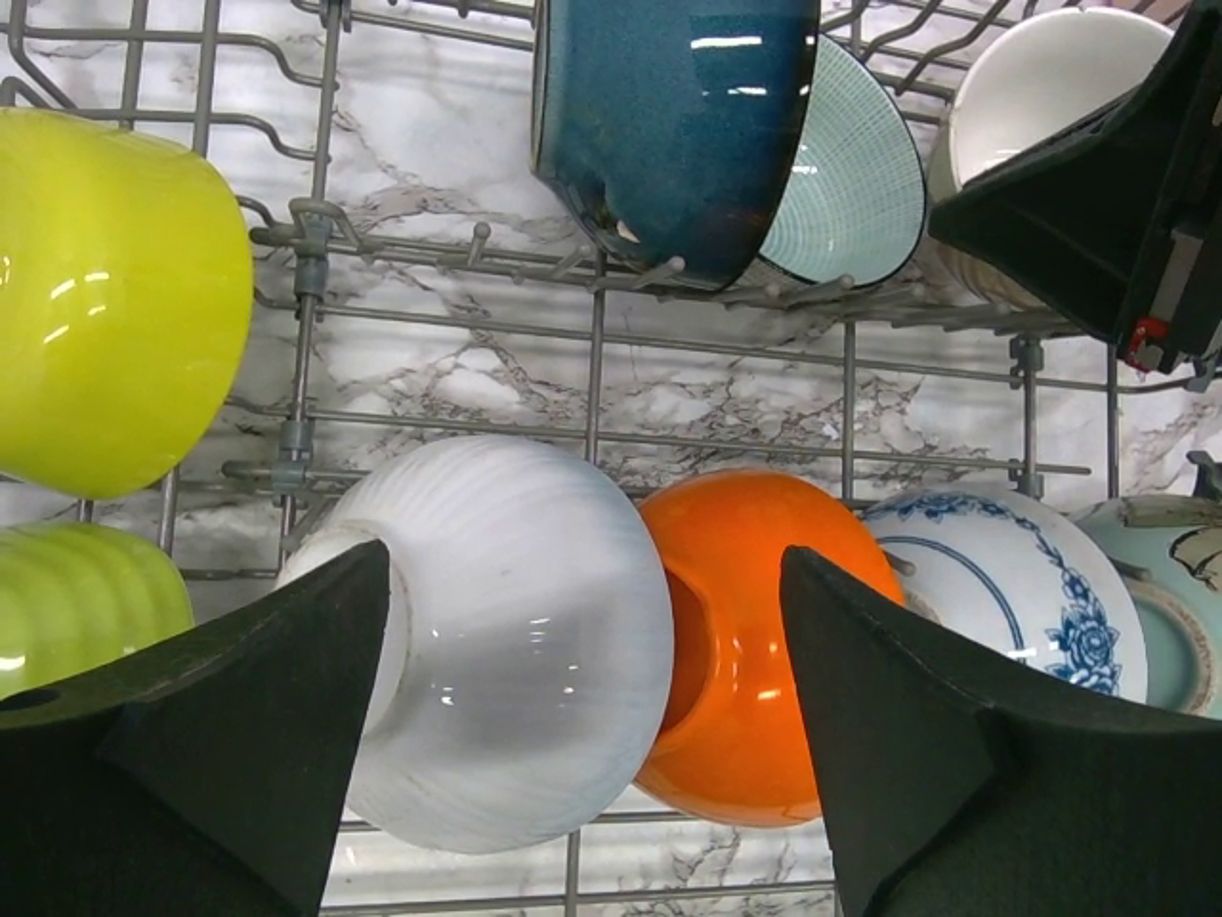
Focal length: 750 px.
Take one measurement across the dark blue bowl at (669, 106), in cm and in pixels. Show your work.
True span ≈ 7.8 cm
Edge pixels: (533, 145), (797, 145)
Span in pixels = 797 - 533 = 264 px
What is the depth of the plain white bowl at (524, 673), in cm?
19.6
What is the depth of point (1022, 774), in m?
0.06
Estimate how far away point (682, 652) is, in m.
0.20
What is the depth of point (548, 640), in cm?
18.2
